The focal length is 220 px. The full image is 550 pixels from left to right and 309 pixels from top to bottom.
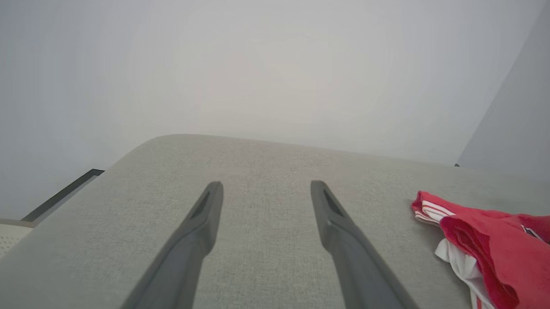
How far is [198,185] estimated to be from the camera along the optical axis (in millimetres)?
345

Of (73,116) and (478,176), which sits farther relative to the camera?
(73,116)

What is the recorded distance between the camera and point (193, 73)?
701 millimetres

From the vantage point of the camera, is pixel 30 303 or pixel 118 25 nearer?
pixel 30 303

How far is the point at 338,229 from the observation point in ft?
0.253

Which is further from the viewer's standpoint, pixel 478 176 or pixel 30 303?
pixel 478 176

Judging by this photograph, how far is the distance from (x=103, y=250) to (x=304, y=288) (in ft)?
0.729

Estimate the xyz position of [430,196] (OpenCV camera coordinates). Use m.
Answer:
(0.218, 0.060, 0.311)

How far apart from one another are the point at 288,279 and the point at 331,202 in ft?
0.588

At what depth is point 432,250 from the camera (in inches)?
10.67

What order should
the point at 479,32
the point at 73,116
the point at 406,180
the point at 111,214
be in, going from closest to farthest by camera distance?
1. the point at 111,214
2. the point at 406,180
3. the point at 479,32
4. the point at 73,116

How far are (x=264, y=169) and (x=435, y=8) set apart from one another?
0.630m

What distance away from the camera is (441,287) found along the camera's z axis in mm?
234

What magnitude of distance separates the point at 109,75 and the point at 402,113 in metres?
0.985

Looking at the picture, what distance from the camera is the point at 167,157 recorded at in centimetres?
42.6

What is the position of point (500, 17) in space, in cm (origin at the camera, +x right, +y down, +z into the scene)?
(60.9, -37.0, 56.0)

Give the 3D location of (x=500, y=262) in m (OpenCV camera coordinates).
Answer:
(0.227, 0.109, 0.215)

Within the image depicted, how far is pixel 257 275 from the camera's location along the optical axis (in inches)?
9.05

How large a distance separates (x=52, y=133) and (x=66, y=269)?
878mm

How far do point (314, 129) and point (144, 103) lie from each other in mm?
606

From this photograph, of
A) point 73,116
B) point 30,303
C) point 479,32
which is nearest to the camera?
point 30,303

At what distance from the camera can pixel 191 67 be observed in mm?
690

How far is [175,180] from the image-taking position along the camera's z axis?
0.357 m
